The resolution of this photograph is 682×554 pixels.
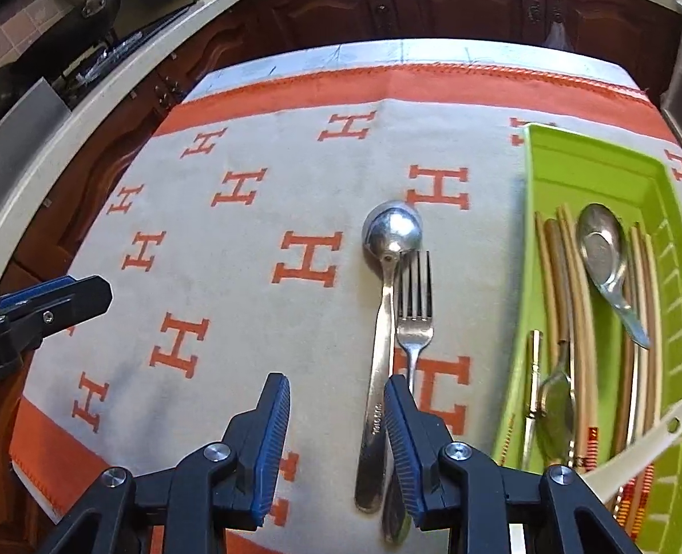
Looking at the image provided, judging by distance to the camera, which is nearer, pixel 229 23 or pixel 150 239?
pixel 150 239

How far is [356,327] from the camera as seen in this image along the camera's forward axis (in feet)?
0.689

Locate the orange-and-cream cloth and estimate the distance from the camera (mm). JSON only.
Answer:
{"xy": [234, 251], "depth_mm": 267}

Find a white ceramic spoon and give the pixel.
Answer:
(629, 471)

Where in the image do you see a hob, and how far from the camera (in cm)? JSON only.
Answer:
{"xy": [102, 62], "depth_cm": 51.4}

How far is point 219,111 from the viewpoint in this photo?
16.04 inches

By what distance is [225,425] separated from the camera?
0.196 metres

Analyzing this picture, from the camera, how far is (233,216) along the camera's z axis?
28.7 centimetres

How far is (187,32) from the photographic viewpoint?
526 millimetres

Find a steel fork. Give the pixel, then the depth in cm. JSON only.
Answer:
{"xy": [414, 308], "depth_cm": 20.5}

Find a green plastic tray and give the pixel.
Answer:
[674,228]

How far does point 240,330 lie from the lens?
8.99 inches

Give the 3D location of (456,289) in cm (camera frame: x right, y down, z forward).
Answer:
(7.1, 0.7, 20.8)

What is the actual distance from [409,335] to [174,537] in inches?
6.62

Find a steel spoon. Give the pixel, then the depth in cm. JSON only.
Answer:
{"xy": [385, 308], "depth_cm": 20.7}

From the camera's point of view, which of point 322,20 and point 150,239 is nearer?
point 150,239

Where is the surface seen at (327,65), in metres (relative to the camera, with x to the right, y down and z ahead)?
(-0.017, -0.286, 0.411)

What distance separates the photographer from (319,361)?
0.204m

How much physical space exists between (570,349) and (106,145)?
2.057 ft

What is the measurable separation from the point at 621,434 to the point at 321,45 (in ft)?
3.264

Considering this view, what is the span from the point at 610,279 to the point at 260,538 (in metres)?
0.260

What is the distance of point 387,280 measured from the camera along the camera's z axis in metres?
0.213

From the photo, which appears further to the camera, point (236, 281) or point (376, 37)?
point (376, 37)
